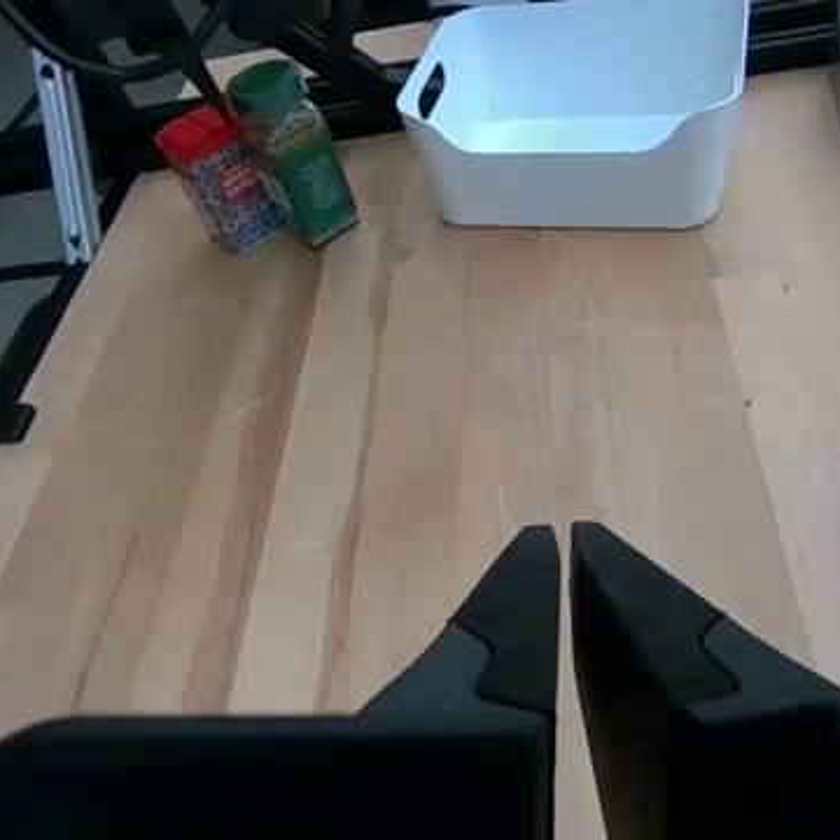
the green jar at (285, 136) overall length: 111 millimeters
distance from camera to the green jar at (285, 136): 447 millimeters
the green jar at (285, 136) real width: 47 millimeters
